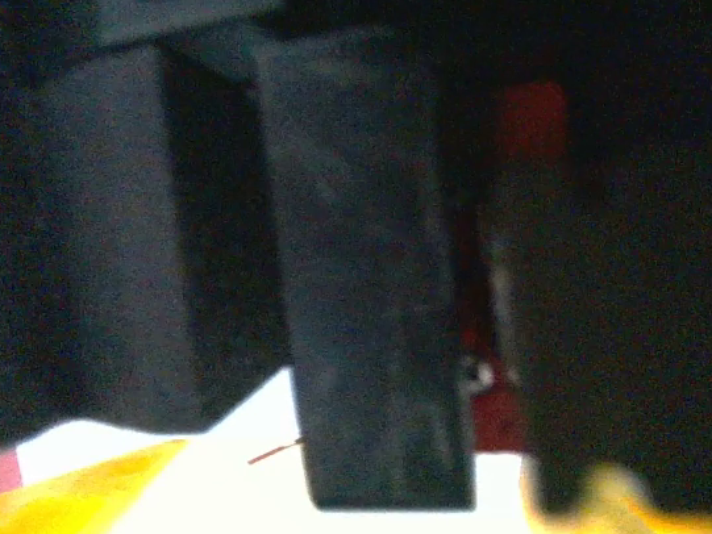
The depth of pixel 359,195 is 2.3 centimeters.
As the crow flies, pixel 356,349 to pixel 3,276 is 2.0 centimeters.
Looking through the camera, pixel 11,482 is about 10.3 centimeters away.
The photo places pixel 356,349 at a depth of 2.4 centimeters.
